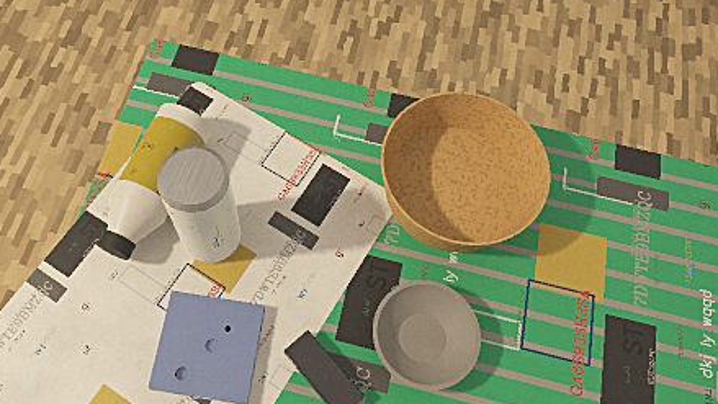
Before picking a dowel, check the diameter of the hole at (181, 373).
About 0.4 in.

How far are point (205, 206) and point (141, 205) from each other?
About 4.3 in.

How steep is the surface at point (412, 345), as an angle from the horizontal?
About 1 degree.

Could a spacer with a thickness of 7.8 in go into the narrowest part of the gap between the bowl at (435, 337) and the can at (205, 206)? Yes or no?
No.

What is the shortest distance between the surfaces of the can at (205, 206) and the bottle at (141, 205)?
About 0.5 in.

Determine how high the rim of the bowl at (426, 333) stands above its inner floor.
About 0.7 in.

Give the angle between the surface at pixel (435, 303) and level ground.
About 39 degrees.

